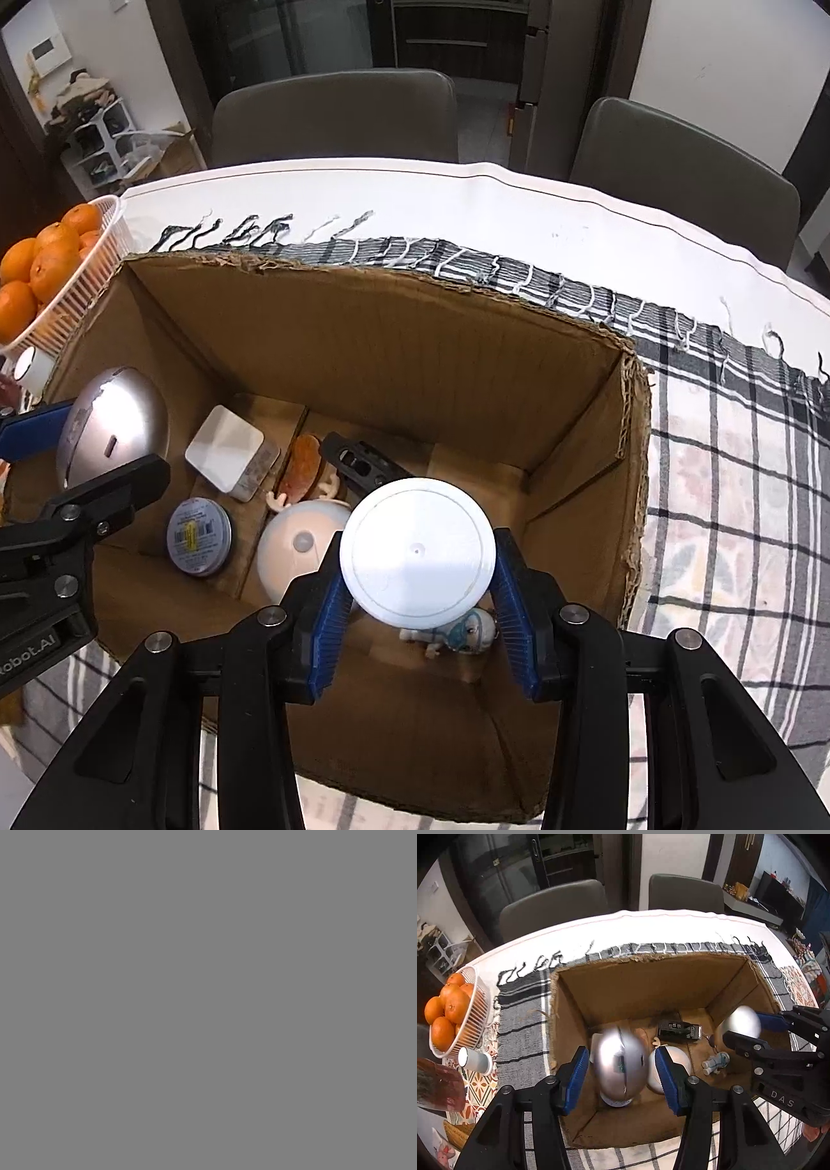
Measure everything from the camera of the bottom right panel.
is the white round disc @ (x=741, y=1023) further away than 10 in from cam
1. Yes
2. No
2
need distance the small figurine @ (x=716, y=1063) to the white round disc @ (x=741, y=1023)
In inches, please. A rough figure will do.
5 in.
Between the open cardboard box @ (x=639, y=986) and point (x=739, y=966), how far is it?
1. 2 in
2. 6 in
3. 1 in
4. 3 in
2
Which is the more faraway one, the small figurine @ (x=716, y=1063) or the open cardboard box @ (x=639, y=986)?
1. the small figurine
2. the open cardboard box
1
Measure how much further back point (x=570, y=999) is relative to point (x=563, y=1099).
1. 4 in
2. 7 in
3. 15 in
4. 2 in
1
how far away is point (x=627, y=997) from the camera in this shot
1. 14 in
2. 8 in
2
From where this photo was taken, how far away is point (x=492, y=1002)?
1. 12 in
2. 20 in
1
